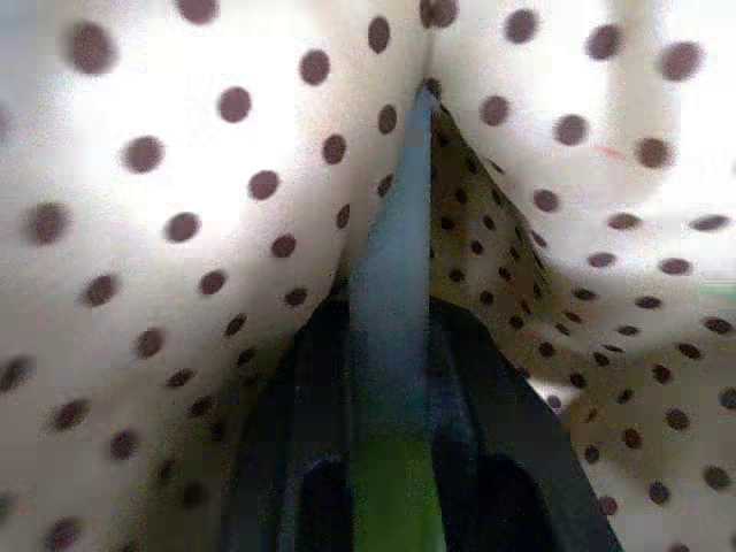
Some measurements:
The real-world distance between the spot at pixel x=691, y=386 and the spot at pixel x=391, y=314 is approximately 2.2 inches.
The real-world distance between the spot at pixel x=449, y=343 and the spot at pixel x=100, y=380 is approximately 2.0 inches.
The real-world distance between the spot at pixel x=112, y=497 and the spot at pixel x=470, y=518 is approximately 2.1 inches.
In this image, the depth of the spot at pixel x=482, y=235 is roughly 4.2 inches.
